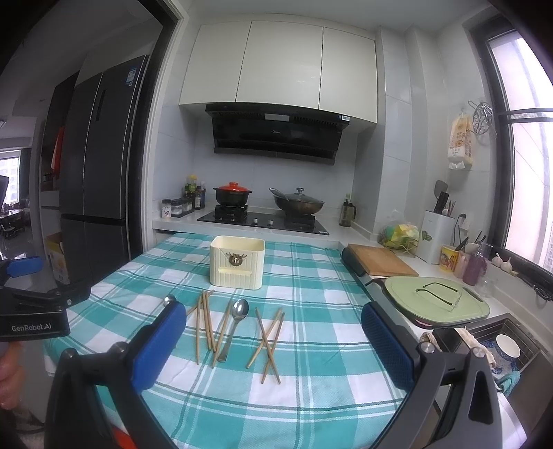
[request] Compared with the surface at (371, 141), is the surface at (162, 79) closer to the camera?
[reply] yes
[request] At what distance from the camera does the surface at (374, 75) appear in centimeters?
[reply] 97.7
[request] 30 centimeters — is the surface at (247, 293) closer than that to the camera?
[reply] no
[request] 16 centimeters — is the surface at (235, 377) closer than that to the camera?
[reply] no
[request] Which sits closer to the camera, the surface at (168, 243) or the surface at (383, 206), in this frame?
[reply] surface at (168, 243)
